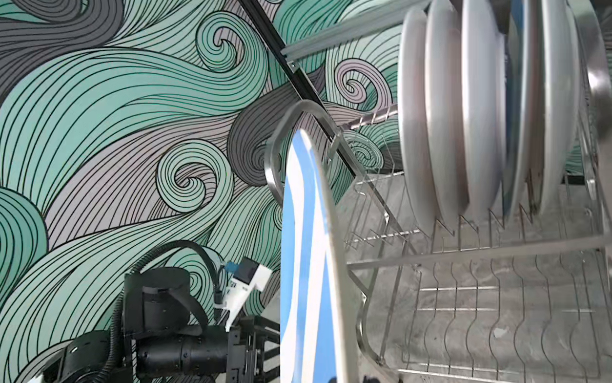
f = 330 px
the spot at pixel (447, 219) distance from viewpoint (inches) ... 10.4
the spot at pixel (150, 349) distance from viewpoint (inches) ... 16.5
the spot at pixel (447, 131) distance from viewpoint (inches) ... 8.7
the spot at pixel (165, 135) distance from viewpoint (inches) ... 30.3
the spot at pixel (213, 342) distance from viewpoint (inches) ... 16.8
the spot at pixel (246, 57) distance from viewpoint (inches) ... 33.9
